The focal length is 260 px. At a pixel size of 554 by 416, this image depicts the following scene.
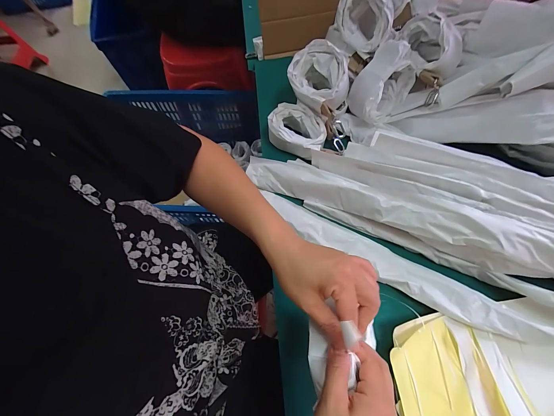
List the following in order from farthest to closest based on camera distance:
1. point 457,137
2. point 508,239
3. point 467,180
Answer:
point 457,137
point 467,180
point 508,239

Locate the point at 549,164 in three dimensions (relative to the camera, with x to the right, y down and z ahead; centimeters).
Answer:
(43.8, -7.0, 41.2)

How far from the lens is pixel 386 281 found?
0.382 meters

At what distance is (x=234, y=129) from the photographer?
1.229 metres

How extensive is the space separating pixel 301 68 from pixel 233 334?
1.523ft

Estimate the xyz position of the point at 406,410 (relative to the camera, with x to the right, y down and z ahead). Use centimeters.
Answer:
(16.2, 25.4, 32.1)

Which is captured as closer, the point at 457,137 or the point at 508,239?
the point at 508,239

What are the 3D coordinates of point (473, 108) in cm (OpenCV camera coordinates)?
(30.2, -15.3, 39.5)

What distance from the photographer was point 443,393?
1.082ft

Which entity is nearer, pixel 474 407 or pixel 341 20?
pixel 474 407

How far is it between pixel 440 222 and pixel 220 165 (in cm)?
30.6

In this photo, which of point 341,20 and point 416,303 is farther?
point 341,20

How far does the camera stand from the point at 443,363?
337 mm

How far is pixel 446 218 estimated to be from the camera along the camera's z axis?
0.346m

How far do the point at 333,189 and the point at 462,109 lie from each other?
237 mm

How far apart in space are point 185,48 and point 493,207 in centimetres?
112.3

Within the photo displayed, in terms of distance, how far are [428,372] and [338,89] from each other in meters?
0.422

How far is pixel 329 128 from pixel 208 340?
1.239ft

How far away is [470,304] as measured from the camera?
0.345 metres

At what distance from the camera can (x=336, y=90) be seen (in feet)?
1.338

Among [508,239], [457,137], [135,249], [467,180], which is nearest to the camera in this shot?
[135,249]

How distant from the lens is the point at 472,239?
0.333m

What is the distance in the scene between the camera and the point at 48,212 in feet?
0.976
